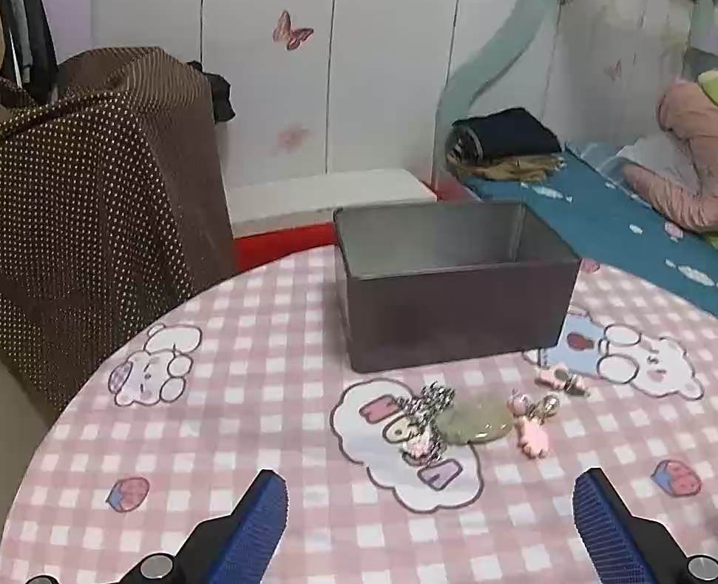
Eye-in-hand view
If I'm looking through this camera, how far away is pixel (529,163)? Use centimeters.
Roughly 136.6 cm.
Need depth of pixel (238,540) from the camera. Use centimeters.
Roughly 8.2 cm.
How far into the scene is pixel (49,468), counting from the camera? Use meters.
Roughly 0.220 m.
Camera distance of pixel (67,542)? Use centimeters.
Roughly 18.1 cm.
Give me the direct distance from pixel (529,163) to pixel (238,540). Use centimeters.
Roughly 148.0 cm.
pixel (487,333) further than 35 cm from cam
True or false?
False.
